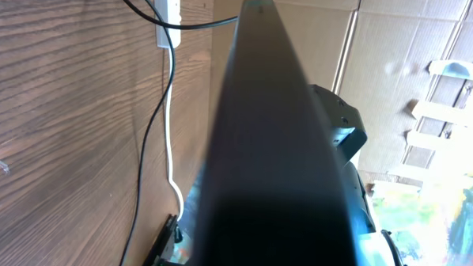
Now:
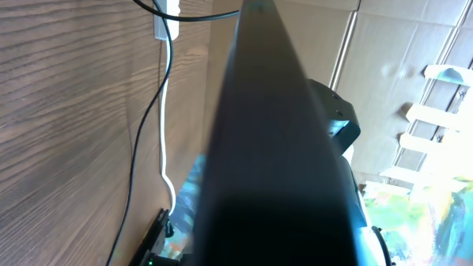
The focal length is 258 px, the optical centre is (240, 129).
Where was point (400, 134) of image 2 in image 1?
[407, 131]
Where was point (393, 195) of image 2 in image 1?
[403, 194]
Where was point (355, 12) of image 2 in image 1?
[355, 11]
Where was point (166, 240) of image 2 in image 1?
[175, 245]
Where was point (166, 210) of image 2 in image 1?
[174, 216]
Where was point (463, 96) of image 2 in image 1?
[469, 90]
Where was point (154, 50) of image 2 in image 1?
[157, 58]
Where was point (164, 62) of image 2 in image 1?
[167, 69]
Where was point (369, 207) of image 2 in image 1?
[379, 206]
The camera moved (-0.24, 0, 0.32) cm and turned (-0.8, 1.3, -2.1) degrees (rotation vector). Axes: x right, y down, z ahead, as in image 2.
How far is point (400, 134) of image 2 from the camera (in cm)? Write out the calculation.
Same point in image 1: (407, 131)
Lens distortion: small
Corrected for the turn = (407, 131) rotated by (0.8, -1.3, 2.1) degrees = (399, 133)
Disparity in x = 399 − 400 = -1 px, too small to triangulate
Depth ≈ 90.5 cm
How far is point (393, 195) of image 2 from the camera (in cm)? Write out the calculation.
Same point in image 1: (403, 194)
Lens distortion: small
Corrected for the turn = (403, 194) rotated by (0.8, -1.3, 2.1) degrees = (392, 195)
Disparity in x = 392 − 393 = -1 px, too small to triangulate
Depth ≈ 100.6 cm
